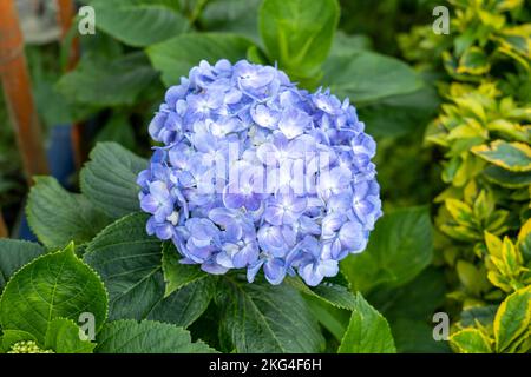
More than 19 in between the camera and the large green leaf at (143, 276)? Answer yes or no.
Yes

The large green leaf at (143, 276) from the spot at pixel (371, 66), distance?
Approximately 32.5 cm

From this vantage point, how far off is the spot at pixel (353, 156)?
Approximately 74.4 cm

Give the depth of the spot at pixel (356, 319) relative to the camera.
Approximately 71.8 cm

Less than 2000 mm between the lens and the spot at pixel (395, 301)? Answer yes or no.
Yes

